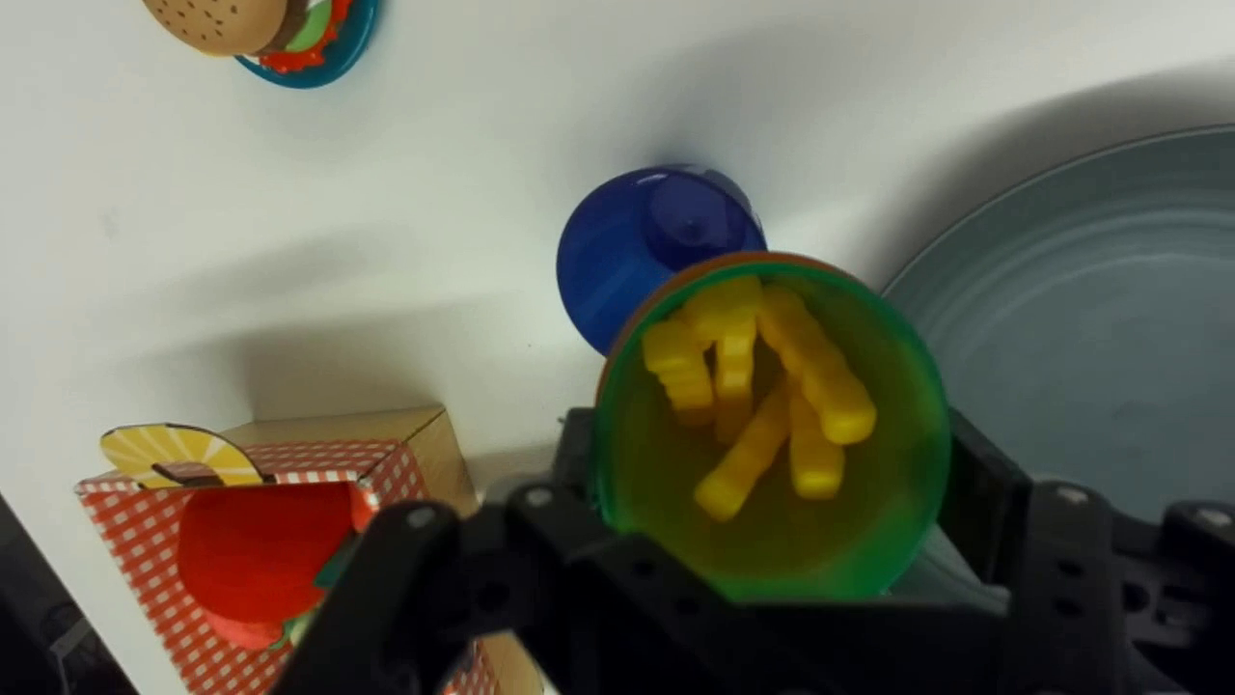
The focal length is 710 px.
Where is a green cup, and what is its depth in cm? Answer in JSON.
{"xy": [799, 548], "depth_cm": 17.2}
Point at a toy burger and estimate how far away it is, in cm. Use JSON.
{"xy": [297, 40], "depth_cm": 30.4}
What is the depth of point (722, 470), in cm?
18.6
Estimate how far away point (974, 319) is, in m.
0.304
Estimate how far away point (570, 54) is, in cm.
30.8
